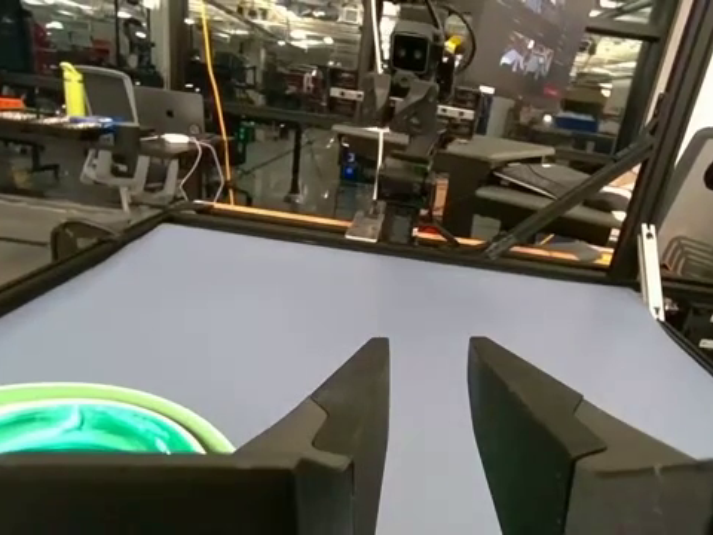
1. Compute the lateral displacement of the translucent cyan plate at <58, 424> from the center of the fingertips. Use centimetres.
20.1 cm left
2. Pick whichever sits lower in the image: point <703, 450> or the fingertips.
point <703, 450>
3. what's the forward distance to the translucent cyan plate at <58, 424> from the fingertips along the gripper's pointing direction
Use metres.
0.136 m
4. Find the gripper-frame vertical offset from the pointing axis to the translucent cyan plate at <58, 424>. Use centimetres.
12.4 cm down
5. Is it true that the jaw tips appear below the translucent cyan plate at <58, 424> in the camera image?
no
